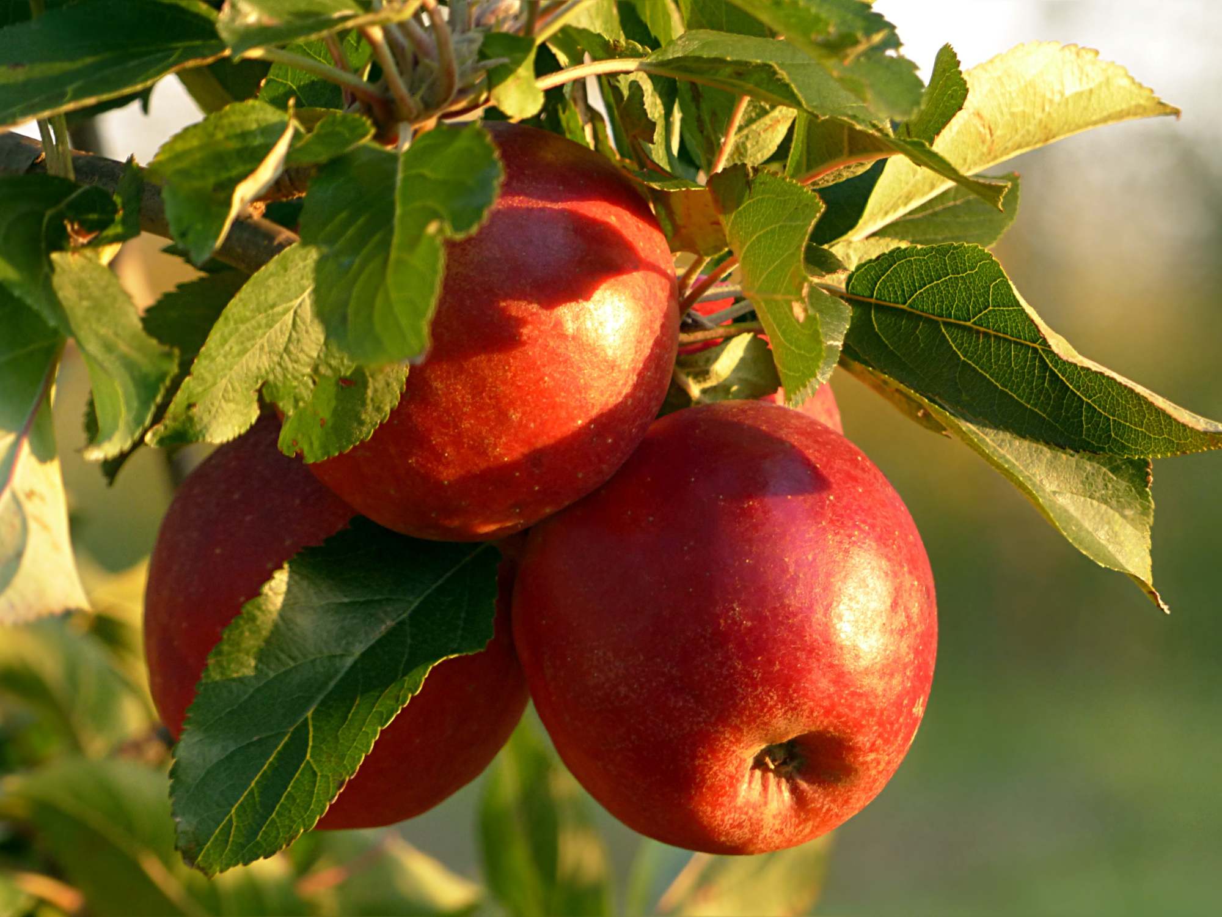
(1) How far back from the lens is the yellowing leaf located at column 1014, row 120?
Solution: About 12.9 inches.
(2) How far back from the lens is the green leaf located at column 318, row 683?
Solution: About 11.5 inches.
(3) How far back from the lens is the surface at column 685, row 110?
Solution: About 12.1 inches.
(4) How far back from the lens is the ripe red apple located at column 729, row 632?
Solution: About 11.2 inches.
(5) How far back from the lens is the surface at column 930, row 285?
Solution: About 11.8 inches.
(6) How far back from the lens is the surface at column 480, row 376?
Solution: About 10.5 inches.
